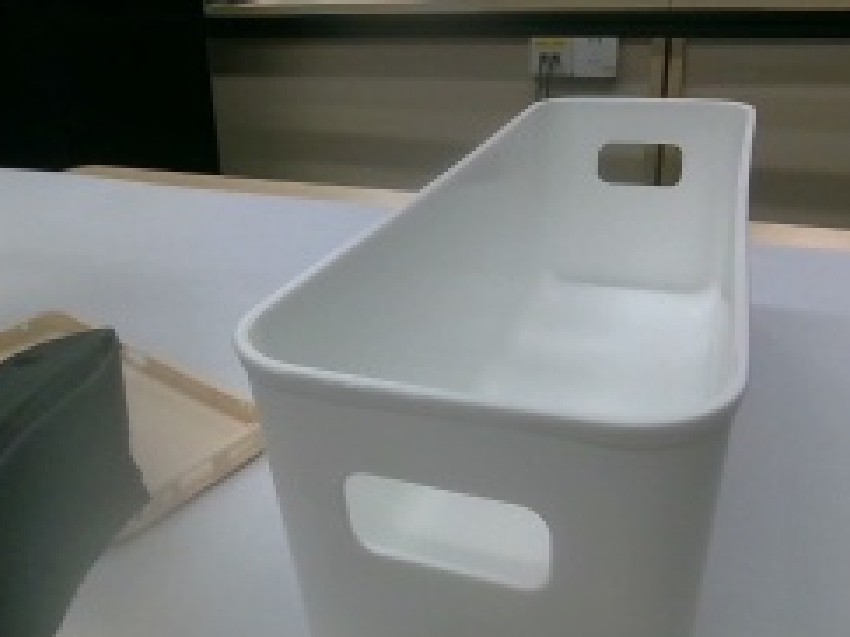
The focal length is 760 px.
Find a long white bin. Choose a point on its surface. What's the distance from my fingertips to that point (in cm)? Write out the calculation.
Where the fingertips would meet: pixel (485, 360), depth ~ 11.2 cm
Long white bin: pixel (494, 365), depth ~ 32.4 cm
Ahead = object depth - fingertip depth = 32.4 - 11.2 = 21.2 cm
Right of the fingertips ~ 2.1 cm
Down from the fingertips ~ 1.8 cm
Straight-line distance = sqrt(ahead**2 + right**2 + down**2) = sqrt(21.2**2 + 2.1**2 + 1.8**2) = 21.4 cm
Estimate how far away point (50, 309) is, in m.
0.408
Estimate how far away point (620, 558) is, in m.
0.135
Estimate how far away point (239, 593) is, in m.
0.222
